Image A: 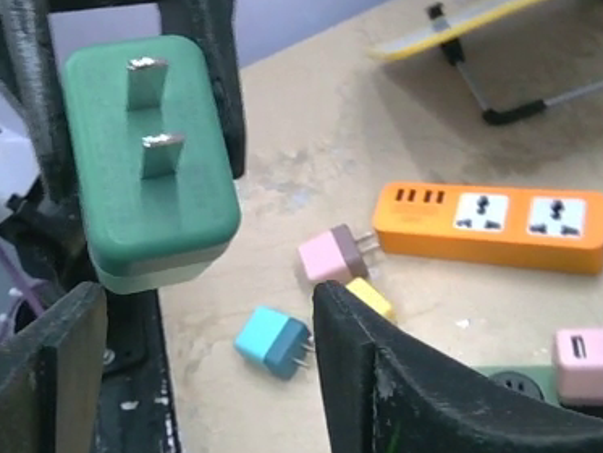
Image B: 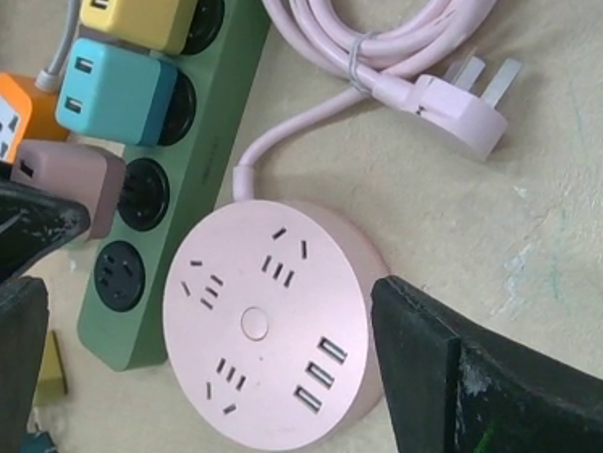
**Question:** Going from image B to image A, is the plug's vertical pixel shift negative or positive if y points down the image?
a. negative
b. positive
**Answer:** b

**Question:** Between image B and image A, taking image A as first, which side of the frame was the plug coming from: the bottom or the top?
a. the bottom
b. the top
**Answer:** a

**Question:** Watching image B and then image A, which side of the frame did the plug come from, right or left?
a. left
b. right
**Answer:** a

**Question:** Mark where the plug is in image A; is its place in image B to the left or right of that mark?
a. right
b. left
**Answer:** b

